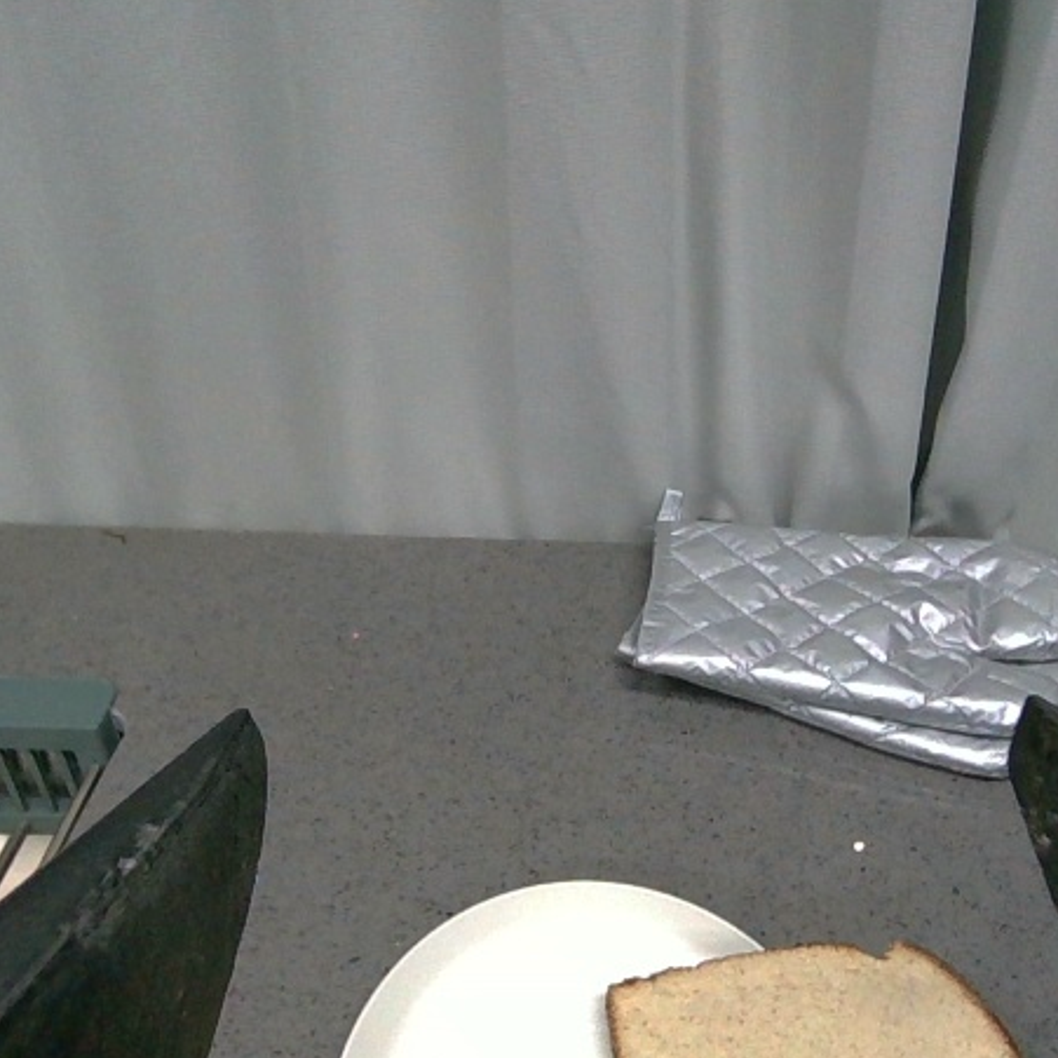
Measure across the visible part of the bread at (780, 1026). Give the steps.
Physical span: about 13.5 cm
Endpoints: (611, 1026), (1002, 1026)
Apparent span = 1002 - 611 = 391 px
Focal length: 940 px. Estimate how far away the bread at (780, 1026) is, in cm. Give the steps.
Distance from the camera = focal length * physical span / apparent span = 940 * 13.5 / 391 = 32.5 cm
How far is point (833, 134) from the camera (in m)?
0.503
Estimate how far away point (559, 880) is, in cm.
41.4
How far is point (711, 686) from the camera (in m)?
0.500
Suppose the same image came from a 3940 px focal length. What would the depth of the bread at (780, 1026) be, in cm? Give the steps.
Distance from the camera = focal length * physical span / apparent span = 3940 * 13.5 / 391 = 136.0 cm
